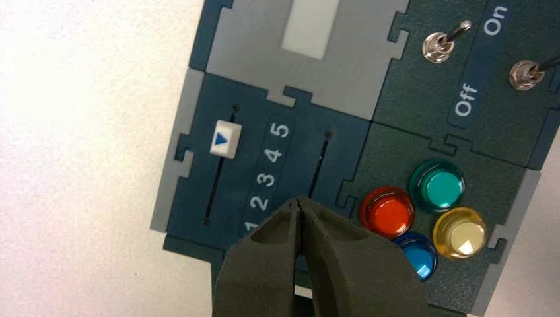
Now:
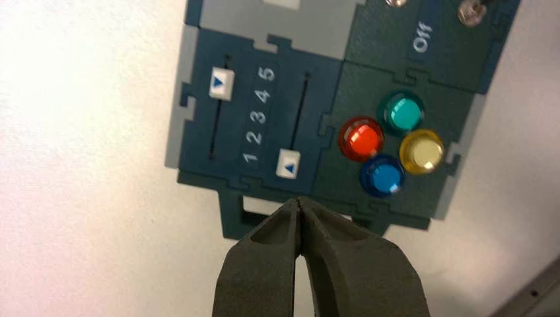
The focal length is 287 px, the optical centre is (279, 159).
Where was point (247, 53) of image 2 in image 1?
[258, 106]
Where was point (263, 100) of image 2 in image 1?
[274, 160]
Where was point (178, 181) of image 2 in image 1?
[164, 247]
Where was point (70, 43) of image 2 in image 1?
[66, 73]
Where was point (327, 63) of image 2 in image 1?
[353, 123]
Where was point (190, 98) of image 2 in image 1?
[187, 152]
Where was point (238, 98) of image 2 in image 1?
[243, 156]
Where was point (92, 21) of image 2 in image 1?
[93, 52]
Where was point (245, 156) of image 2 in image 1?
[247, 224]
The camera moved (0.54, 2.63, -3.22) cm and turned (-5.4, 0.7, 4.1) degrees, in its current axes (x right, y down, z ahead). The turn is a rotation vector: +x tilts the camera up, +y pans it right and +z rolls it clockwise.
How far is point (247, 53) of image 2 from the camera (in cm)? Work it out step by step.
Match in image 1: (258, 106)
Lens distortion: small
Without the rotation = (258, 106) rotated by (5.4, -0.7, -4.1) degrees = (249, 79)
Parallax in y = 79 − 53 = 26 px
Pixels from centre = 79 − 159 = -80 px
Depth = (focal length × move down − pixels from centre × move ahead) / parallax = (287 × 2.63 − (-80) × (-3.22)) / 26 = (754.81 − 257.6) / 26 = 497.21 / 26 = 19.1 cm
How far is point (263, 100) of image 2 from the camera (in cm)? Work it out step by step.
Match in image 1: (274, 160)
Lens distortion: small
Without the rotation = (274, 160) rotated by (5.4, -0.7, -4.1) degrees = (270, 133)
Parallax in y = 133 − 100 = 33 px
Pixels from centre = 133 − 159 = -26 px
Depth = (focal length × move down − pixels from centre × move ahead) / parallax = (287 × 2.63 − (-26) × (-3.22)) / 33 = (754.81 − 83.72) / 33 = 671.09 / 33 = 20.3 cm
